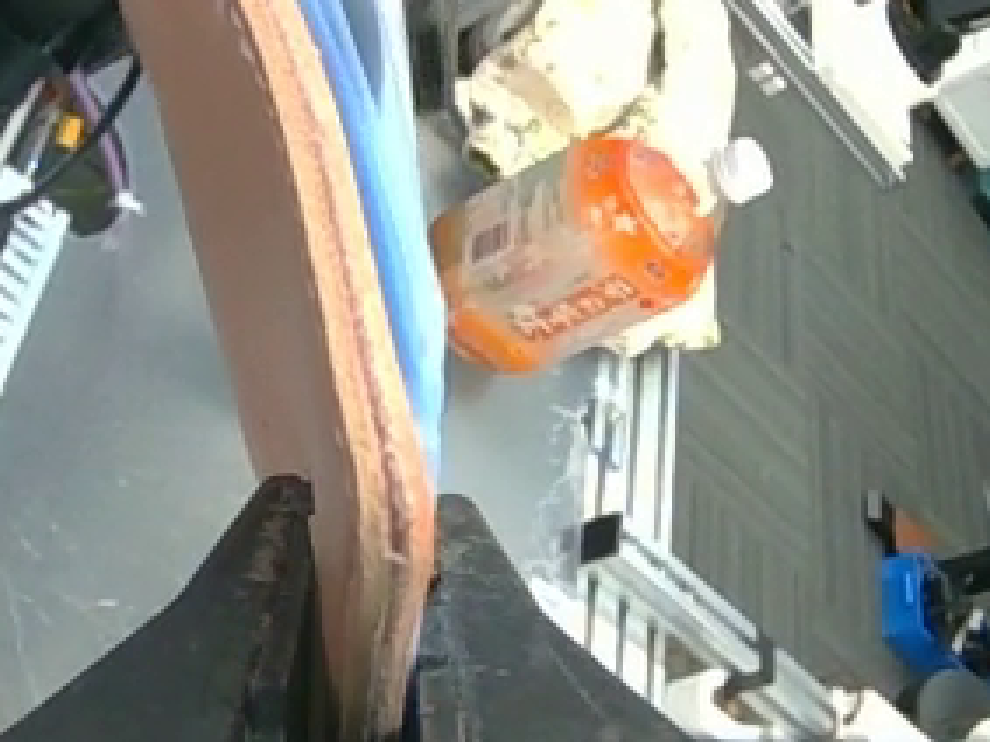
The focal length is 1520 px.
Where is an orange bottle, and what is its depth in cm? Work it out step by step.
Position in the image: (578, 246)
Endpoints: (563, 152), (642, 320)
Size in pixels = sqrt((642 - 563)^2 + (320 - 152)^2) = 186 px
True size ≈ 9.8 cm
Depth = focal length * true size / size in pixels = 1520 * 9.8 / 186 = 80.1 cm
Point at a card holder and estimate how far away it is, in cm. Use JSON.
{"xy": [208, 1], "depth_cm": 11.7}
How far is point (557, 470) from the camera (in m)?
0.90
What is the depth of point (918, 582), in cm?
323.2
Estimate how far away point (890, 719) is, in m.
1.01
